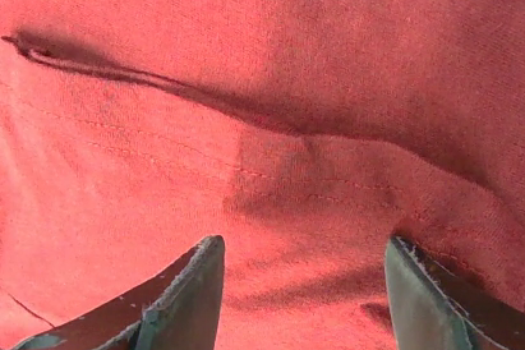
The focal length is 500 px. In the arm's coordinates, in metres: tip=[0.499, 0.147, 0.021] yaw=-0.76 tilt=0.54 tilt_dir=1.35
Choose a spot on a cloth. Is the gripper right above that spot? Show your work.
Cloth: pixel (459, 63)
Where the gripper would land: (311, 234)
Error right in the image ≈ 0.039 m
Error up in the image ≈ 0.055 m
Image right, in the arm's axes = (cos(yaw), sin(yaw)) = (cos(-0.76), sin(-0.76)) = (0.725, -0.689)
Image up, in the arm's axes = (-sin(yaw), cos(yaw)) = (0.689, 0.725)
Move = error right × image right + error up × image up = 0.039 × (0.725, -0.689) + 0.055 × (0.689, 0.725) = (0.066, 0.013) m
New position = tip + move = (0.499, 0.147) + (0.066, 0.013) = (0.565, 0.160) m
Distance to move = √(0.066² + 0.013²) = 0.067 m
Lined up (within 0.02 m)? 0.067 ≥ 0.02, so no
